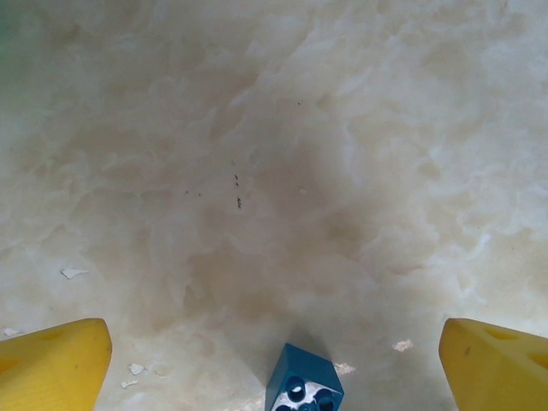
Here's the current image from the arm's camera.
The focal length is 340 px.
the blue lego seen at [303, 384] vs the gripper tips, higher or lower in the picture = lower
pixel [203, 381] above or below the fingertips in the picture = below
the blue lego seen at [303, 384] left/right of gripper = right
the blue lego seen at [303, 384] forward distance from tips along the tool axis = 44 millimetres
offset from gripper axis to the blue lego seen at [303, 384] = right 14 millimetres, down 80 millimetres
